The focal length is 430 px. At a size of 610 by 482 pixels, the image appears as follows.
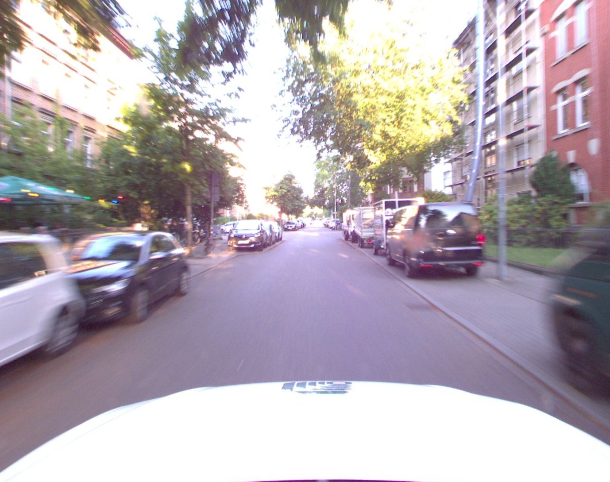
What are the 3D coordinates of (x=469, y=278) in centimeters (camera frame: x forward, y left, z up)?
(1097, -422, -91)

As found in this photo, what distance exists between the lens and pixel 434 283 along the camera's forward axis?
1017 centimetres

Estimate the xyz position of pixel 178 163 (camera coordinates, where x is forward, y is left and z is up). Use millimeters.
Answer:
(19745, 5849, 3585)

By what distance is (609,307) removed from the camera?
3339 mm

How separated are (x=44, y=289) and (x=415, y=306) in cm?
580

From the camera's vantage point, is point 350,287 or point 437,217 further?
point 437,217

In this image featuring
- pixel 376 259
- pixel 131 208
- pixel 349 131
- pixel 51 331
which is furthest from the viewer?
pixel 349 131

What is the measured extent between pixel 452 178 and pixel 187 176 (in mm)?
26260

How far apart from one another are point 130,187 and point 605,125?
2051 cm

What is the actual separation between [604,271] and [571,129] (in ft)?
64.6

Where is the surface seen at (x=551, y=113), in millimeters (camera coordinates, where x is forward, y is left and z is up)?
(21073, -12405, 6320)

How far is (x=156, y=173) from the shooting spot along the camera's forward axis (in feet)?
61.7

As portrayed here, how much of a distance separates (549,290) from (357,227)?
66.9 ft

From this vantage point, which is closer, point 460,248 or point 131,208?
point 460,248

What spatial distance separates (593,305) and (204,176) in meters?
18.6

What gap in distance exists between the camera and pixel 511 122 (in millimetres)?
25557

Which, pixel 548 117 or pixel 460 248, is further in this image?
pixel 548 117

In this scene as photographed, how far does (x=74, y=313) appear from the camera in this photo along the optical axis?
5508 mm

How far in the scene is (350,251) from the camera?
20.8 m

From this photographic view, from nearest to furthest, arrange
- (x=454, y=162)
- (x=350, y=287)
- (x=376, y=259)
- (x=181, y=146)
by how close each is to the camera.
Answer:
(x=350, y=287) < (x=376, y=259) < (x=181, y=146) < (x=454, y=162)

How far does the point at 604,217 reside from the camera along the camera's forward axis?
349 centimetres

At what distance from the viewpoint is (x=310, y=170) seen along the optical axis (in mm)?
56746

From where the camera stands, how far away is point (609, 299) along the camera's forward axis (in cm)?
331
